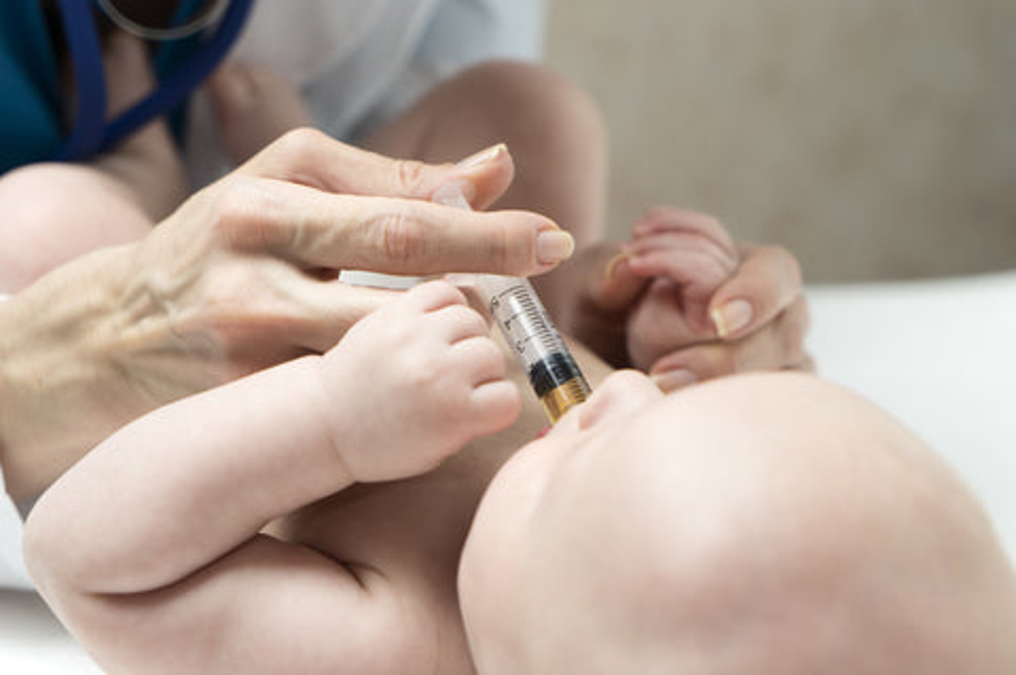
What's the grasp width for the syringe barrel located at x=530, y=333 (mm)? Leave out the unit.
12
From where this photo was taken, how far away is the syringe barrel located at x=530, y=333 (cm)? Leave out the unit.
43.6
